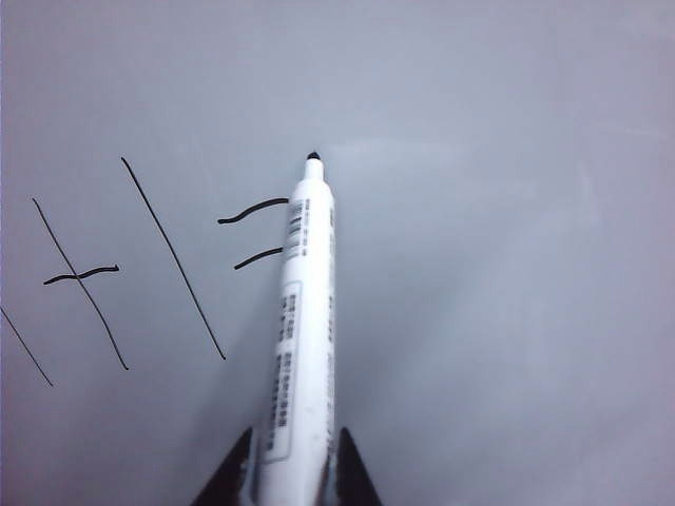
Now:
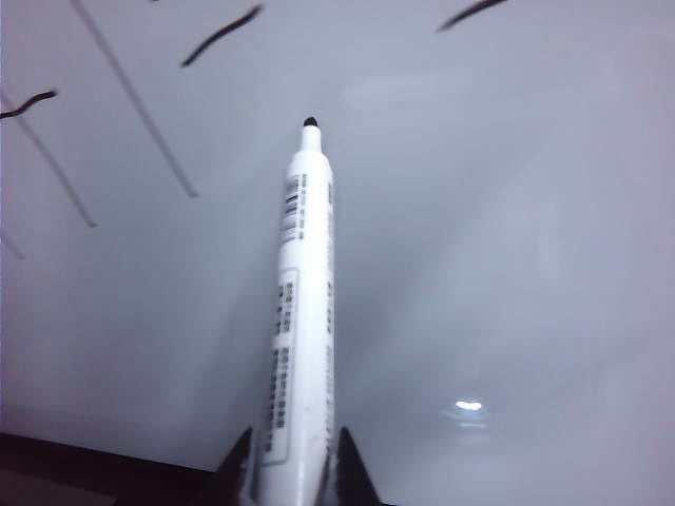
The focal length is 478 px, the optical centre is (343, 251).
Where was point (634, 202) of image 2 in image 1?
[598, 414]
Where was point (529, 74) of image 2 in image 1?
[512, 315]
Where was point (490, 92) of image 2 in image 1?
[482, 322]
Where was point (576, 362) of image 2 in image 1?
out of view
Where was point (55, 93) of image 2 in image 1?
[117, 268]
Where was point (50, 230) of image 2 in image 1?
[84, 367]
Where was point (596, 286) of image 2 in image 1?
[570, 472]
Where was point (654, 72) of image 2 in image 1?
[608, 327]
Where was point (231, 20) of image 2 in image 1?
[279, 246]
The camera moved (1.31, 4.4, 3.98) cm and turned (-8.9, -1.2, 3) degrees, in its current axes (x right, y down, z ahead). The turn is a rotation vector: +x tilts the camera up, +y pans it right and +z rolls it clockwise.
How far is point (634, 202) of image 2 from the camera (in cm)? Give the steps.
Match in image 1: (598, 414)
Lens distortion: small
With the camera's turn undone = (598, 414) rotated by (8.9, 1.2, -3) degrees = (607, 323)
Parallax in y = 323 - 202 = 121 px
Pixels from centre = 323 - 251 = 72 px
Depth = (focal length · move down - pixels from centre · move ahead) / parallax = (478 · 4.4 - 72 · 3.98) / 121 = (2103.2 - 286.56) / 121 = 1816.64 / 121 = 15.0 cm
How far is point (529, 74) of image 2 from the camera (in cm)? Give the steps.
Match in image 1: (512, 315)
Lens distortion: small
With the camera's turn undone = (512, 315) rotated by (8.9, 1.2, -3) degrees = (523, 231)
Parallax in y = 231 - 74 = 157 px
Pixels from centre = 231 - 251 = -20 px
Depth = (focal length · move down - pixels from centre · move ahead) / parallax = (478 · 4.4 - (-20) · 3.98) / 157 = (2103.2 - (-79.6)) / 157 = 2182.8 / 157 = 13.9 cm
